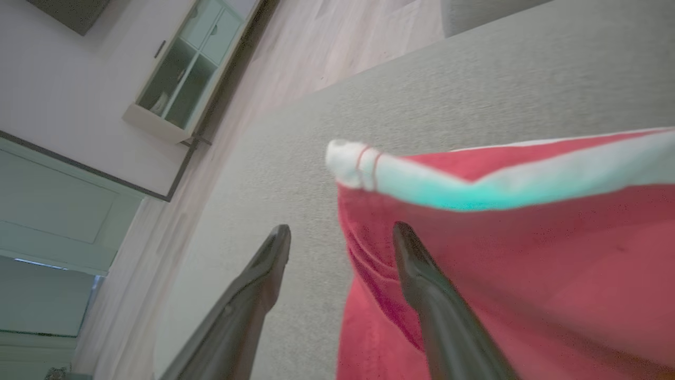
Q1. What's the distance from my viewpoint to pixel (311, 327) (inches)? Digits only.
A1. 7.9

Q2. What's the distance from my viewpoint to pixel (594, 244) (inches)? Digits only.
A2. 4.2

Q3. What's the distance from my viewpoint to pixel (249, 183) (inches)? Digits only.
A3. 15.6

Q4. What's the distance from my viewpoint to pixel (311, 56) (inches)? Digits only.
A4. 53.2

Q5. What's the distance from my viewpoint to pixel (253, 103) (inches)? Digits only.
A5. 65.9

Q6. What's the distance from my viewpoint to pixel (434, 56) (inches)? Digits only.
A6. 9.1

